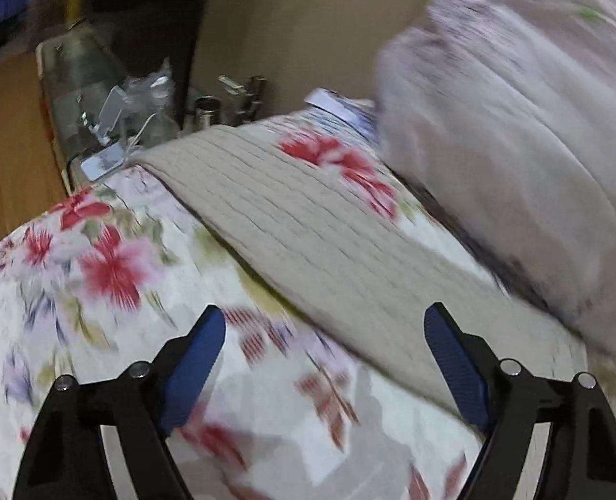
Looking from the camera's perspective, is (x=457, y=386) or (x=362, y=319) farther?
(x=362, y=319)

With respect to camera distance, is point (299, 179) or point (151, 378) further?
point (299, 179)

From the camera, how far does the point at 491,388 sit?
6.4cm

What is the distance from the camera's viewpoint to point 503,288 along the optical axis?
0.23m

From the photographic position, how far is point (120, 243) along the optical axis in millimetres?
156

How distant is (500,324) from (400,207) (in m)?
0.14

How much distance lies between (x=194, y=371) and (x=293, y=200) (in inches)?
5.74

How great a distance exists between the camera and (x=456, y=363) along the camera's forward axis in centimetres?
8.2

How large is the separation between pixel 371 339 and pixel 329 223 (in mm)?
84

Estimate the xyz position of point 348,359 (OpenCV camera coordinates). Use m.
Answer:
(0.023, 0.065, 0.165)

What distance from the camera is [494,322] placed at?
0.20 metres

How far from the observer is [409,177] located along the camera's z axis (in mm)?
263

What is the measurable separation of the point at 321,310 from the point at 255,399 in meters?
0.07

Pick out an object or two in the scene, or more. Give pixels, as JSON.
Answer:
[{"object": "floral bedspread", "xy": [101, 304]}, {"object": "pale pillow", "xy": [546, 149]}]

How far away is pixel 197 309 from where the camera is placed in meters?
0.15

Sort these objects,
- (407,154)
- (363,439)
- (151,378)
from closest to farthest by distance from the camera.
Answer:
(151,378), (363,439), (407,154)

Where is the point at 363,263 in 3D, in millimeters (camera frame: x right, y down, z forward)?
(38, 9, 199)

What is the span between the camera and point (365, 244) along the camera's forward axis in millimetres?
208
